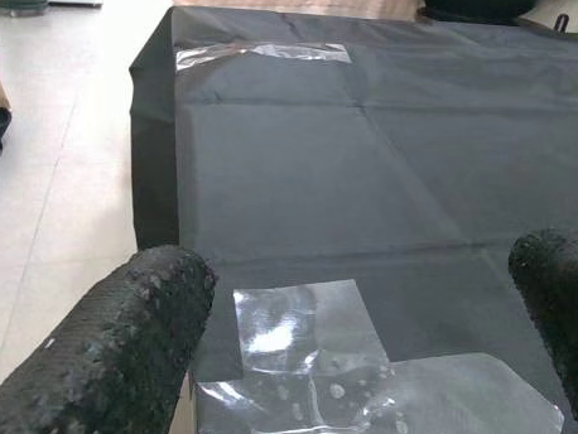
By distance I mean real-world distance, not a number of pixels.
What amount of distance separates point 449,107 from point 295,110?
0.139 metres

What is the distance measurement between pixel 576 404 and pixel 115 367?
69mm

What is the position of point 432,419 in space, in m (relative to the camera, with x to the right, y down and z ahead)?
(0.050, 0.071, 0.175)

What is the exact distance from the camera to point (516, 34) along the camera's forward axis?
0.730 meters

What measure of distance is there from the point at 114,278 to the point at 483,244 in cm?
22.8

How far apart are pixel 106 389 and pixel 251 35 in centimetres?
57.0

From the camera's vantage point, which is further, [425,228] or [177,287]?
[425,228]

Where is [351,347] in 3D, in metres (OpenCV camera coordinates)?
(0.025, 0.052, 0.201)

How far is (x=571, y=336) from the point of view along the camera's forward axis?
79mm

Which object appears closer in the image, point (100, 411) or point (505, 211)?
point (100, 411)

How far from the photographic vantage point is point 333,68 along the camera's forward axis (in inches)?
19.70

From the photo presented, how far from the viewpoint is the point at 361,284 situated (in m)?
0.235

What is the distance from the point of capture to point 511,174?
34.1 cm

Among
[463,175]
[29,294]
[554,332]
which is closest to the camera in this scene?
[554,332]

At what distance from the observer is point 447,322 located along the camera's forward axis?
216mm

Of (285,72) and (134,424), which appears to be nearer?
(134,424)

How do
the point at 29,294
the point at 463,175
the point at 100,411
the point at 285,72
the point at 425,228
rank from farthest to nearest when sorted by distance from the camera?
the point at 29,294 → the point at 285,72 → the point at 463,175 → the point at 425,228 → the point at 100,411

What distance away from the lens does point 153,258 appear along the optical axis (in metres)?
0.090

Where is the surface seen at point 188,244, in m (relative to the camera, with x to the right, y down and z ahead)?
(-0.050, 0.014, 0.262)

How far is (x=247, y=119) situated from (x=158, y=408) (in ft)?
1.065

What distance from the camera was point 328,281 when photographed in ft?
0.769

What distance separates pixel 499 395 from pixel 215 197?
0.593ft

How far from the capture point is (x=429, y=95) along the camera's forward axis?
45.8 cm
